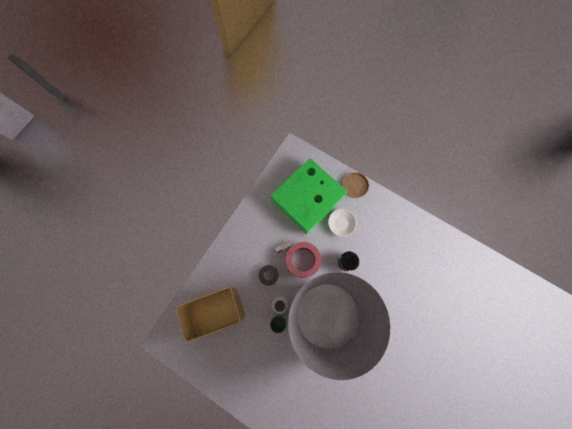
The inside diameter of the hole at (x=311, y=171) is 3 centimeters.
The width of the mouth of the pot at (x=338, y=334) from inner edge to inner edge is 25 centimeters.
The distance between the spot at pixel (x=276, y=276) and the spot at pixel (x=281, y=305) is 14 centimeters.
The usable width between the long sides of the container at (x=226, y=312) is 10 centimeters.
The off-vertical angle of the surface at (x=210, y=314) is 90°.
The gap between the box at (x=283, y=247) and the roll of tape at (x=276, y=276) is 4 centimeters.
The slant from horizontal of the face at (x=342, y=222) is 1°.
